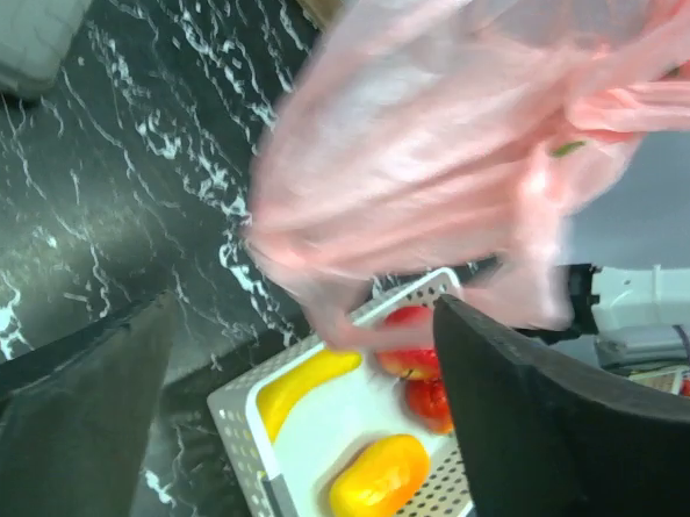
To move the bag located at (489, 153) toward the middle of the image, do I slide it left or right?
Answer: left
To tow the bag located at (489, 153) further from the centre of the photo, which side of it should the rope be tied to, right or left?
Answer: right
